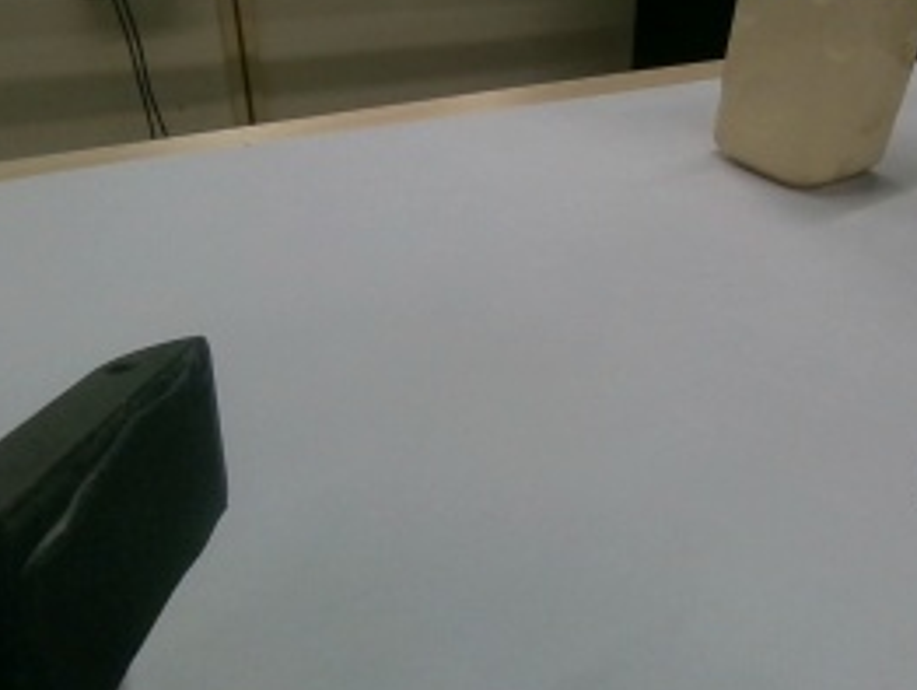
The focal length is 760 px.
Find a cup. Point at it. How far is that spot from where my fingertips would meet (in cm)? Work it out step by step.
Where the fingertips would meet: pixel (566, 366), depth ≈ 11.4 cm
Cup: pixel (817, 75), depth ≈ 39.2 cm
Ahead = object depth − fingertip depth = 39.2 − 11.4 = 27.8 cm
Right of the fingertips ≈ 15.4 cm
Down from the fingertips ≈ -13.2 cm
Distance = √(ahead² + right² + down²) = √(27.8² + 15.4² + (-13.2)²) = 34.4 cm
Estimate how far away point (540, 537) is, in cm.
21.5
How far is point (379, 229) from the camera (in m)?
0.368
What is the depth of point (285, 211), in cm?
38.1
